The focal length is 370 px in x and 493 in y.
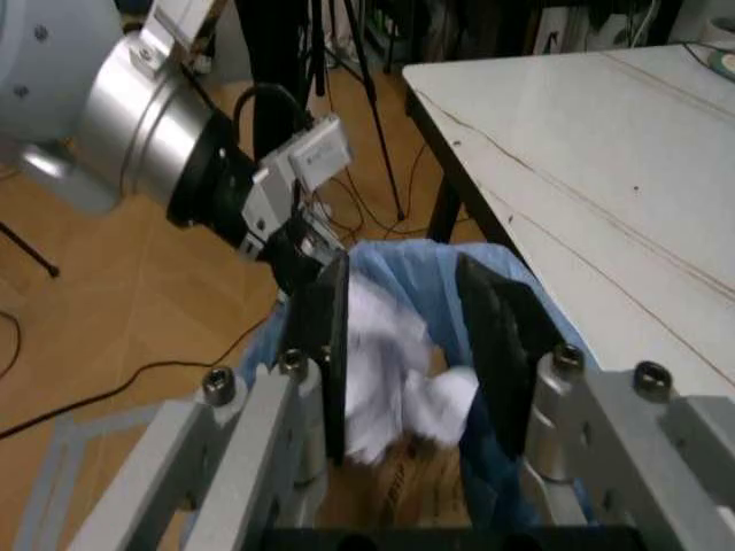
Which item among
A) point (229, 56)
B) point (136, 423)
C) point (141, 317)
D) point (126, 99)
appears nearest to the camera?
point (126, 99)

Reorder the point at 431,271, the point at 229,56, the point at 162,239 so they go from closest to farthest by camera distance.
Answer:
the point at 431,271
the point at 162,239
the point at 229,56

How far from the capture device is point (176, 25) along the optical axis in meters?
0.224

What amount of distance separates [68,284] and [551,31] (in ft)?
10.271

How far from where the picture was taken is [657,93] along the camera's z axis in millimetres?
598

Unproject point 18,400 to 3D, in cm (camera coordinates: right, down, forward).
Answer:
(-106.5, 28.8, 113.4)

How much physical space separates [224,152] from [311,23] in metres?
1.105

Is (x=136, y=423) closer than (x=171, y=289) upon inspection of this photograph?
Yes

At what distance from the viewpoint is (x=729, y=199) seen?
413 mm

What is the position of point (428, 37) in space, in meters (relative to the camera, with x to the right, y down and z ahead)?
(0.378, -1.035, 2.136)

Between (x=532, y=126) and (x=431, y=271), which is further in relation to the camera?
(x=532, y=126)

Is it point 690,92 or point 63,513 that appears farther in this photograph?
point 63,513

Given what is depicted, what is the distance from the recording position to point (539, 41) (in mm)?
2737

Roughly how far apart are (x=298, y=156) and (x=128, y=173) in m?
0.106

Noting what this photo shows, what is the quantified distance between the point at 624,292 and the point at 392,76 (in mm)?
2697

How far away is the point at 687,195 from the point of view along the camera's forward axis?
0.417 m

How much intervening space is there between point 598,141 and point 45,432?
1.462 meters

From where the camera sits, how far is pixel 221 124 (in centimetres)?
24.8

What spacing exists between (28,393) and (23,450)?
16.6 cm

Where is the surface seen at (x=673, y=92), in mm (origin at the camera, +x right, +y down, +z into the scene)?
(506, -225, 598)

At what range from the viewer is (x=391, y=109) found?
2.427 m

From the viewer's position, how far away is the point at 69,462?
102.9 centimetres

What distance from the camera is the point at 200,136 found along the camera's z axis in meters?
0.235
